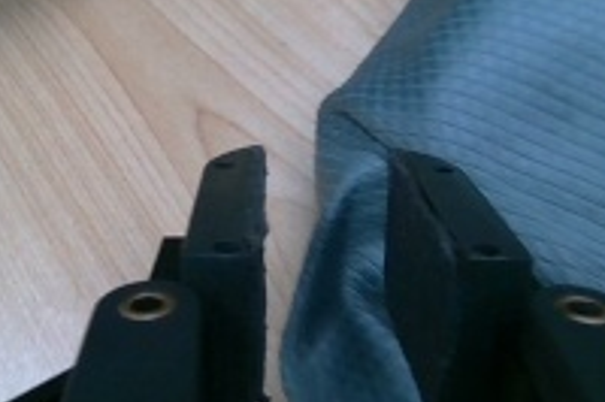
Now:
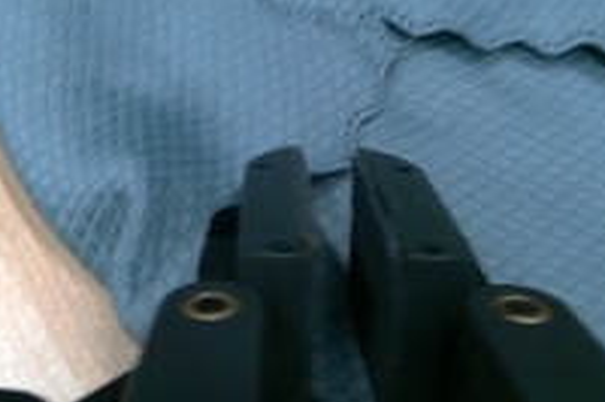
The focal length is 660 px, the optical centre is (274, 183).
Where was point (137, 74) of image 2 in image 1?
hidden
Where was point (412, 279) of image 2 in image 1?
on the gripper
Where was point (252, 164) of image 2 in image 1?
on the gripper
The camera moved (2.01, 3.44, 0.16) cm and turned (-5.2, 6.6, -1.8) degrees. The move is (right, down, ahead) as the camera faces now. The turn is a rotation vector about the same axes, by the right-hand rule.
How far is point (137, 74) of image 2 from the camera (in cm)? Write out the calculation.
Same point in image 1: hidden, so can't triangulate
Depth by eye ≈ 11.6 cm
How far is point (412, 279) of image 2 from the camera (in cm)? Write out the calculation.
Same point in image 1: it moves with the camera, so can't triangulate
Depth by eye ≈ 7.5 cm
